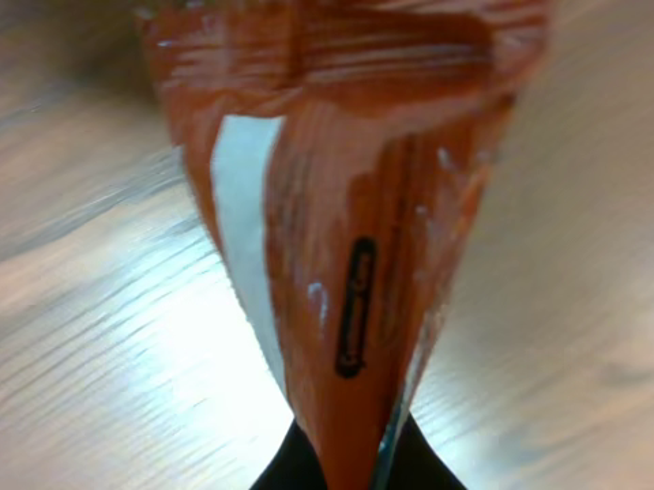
The spot at pixel (x=8, y=380) appears at a camera distance of 14.2 cm.
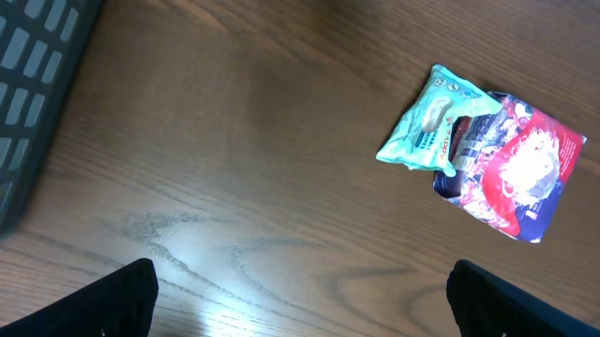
The spot at pixel (x=28, y=286) appears at a camera distance of 28.3 cm.
